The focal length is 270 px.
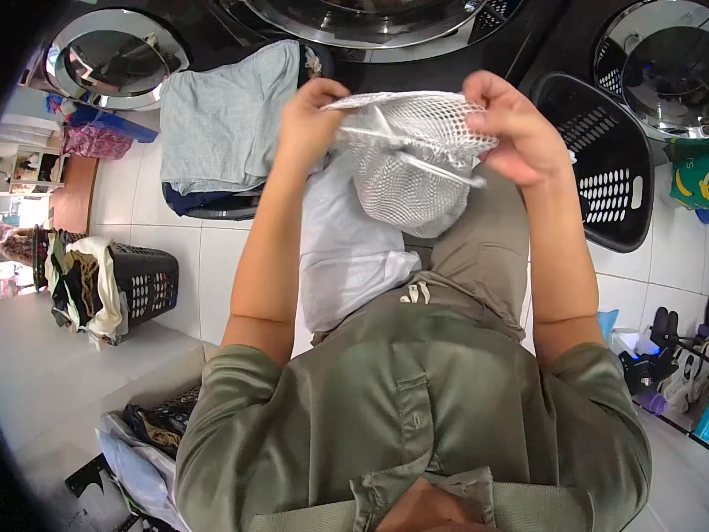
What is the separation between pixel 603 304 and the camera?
0.627 m

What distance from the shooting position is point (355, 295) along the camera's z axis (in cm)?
42.7

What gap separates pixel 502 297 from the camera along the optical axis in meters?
0.407

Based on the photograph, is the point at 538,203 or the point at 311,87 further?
the point at 311,87

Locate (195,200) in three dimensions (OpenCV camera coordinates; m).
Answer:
(-0.311, -0.127, 0.454)

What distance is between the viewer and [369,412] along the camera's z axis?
7.88 inches

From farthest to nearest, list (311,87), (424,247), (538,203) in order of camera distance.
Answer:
(424,247) > (311,87) > (538,203)

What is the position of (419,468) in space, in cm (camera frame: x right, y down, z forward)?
(3.8, 13.1, 13.7)

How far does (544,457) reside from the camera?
0.115m

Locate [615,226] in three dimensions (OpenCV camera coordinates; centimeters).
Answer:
(58.8, -10.0, 40.1)

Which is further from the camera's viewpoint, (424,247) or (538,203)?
(424,247)

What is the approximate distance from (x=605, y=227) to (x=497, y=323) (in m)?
0.416

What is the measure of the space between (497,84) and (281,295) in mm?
313

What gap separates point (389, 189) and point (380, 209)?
0.150 ft

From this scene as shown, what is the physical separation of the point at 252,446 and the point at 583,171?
93.6 centimetres

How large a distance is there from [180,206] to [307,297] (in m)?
0.315

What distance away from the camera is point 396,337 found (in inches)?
11.08

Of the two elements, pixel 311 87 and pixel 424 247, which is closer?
pixel 311 87

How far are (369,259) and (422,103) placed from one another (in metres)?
0.264

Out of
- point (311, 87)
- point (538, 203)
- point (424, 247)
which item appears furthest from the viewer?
point (424, 247)

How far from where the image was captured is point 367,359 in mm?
246

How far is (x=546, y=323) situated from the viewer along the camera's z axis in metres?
0.257

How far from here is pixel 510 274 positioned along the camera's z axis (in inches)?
15.68
